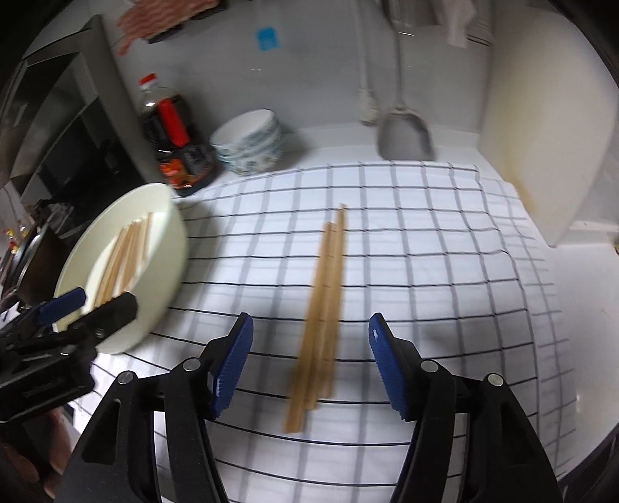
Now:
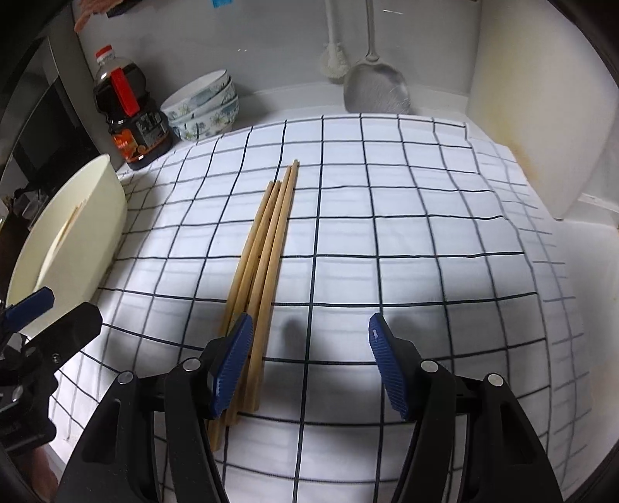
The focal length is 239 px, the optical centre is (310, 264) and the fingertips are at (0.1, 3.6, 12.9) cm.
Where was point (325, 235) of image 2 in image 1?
[372, 270]
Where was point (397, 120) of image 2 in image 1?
[423, 167]
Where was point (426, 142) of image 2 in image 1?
[446, 187]
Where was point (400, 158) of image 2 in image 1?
[425, 202]
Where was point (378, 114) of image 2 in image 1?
[407, 162]
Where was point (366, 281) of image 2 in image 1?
[402, 303]
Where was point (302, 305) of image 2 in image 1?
[358, 322]
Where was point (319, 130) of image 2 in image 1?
[360, 176]
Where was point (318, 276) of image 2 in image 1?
[368, 301]
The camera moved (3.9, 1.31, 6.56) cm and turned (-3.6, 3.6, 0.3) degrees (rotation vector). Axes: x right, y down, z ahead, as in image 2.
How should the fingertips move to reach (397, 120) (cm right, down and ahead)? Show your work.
Same point in image 1: (423, 167)
Lens distortion: too large to triangulate
Depth ≈ 24.3 cm
Right of the camera ≈ 10.8 cm
Down from the camera ≈ -17.9 cm
Offset = (right, down, depth) − fingertips = (10.8, -17.9, 24.3) − (0.1, 3.6, 12.9) = (10.7, -21.5, 11.4) cm
If I closed now, would that point be between the fingertips? no
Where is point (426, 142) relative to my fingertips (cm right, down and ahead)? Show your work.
Same point in image 1: (446, 187)
Lens distortion: too large to triangulate
Depth ≈ 23.5 cm
Right of the camera ≈ 14.0 cm
Down from the camera ≈ -14.6 cm
Offset = (right, down, depth) − fingertips = (14.0, -14.6, 23.5) − (0.1, 3.6, 12.9) = (13.9, -18.2, 10.6) cm
If I closed now, would that point be between the fingertips? no
